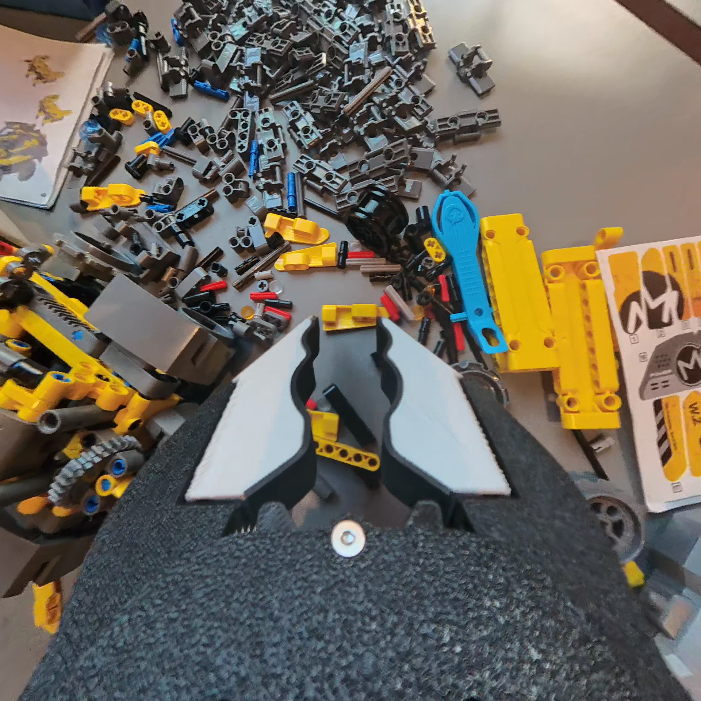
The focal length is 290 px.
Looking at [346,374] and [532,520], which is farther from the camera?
[346,374]

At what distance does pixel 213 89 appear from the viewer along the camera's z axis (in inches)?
7.72

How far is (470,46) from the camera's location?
18.8 centimetres

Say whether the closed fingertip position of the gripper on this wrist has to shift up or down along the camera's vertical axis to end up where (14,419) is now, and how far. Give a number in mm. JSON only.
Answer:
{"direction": "down", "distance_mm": 37}

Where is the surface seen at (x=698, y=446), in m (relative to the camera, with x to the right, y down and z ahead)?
(0.171, 0.047, 0.144)

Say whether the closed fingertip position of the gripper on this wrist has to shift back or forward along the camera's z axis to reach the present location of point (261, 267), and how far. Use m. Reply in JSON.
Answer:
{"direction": "forward", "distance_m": 0.026}

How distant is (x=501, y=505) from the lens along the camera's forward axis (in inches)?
2.40

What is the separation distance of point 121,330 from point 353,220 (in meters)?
0.123

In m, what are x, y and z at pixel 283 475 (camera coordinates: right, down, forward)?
(-0.015, 0.028, 0.067)

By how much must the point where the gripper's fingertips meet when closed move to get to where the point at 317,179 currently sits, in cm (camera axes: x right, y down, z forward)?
(-2.0, -9.2, 2.9)

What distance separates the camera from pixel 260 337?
161 mm

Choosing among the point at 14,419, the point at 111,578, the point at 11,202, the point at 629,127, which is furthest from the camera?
the point at 11,202

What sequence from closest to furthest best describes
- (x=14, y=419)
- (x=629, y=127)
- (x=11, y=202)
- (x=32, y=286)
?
(x=14, y=419) < (x=32, y=286) < (x=629, y=127) < (x=11, y=202)

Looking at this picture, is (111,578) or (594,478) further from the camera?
(594,478)

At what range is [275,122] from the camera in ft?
0.638

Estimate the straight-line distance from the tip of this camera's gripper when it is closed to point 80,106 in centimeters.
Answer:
25.3

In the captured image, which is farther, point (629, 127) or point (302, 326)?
point (629, 127)

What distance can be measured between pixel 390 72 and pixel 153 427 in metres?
0.235

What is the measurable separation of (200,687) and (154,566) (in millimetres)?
21

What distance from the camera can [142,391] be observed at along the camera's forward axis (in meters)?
0.121

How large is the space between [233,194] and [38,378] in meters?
0.140

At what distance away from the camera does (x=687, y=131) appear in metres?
0.168

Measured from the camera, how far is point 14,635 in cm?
16.7

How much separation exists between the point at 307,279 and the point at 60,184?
0.622ft

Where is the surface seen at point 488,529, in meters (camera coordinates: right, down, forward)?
(0.027, 0.035, 0.057)

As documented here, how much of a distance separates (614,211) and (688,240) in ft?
0.118

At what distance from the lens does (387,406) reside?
0.540 ft
